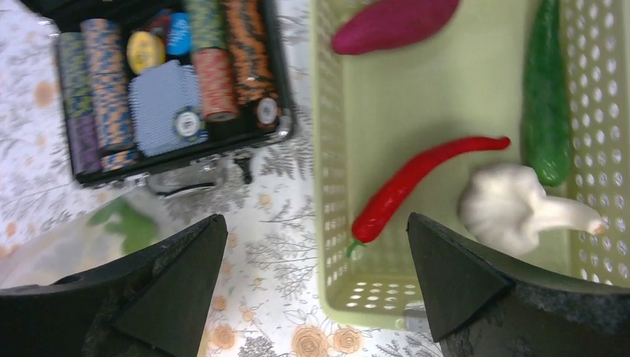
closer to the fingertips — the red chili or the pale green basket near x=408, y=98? The red chili.
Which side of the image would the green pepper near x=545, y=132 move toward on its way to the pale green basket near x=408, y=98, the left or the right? Left.
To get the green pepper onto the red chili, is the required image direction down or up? Down.
